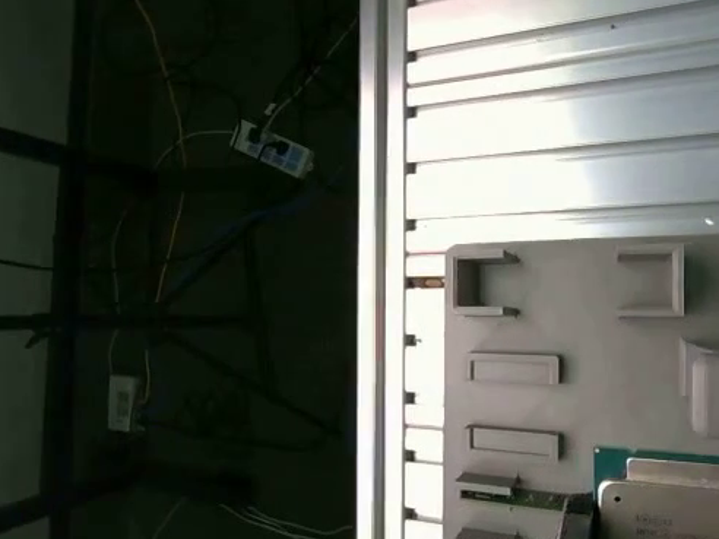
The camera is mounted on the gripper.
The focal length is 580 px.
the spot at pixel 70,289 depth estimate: 1.639 m
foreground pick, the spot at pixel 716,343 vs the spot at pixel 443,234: the spot at pixel 716,343
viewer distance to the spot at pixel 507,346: 0.340 m
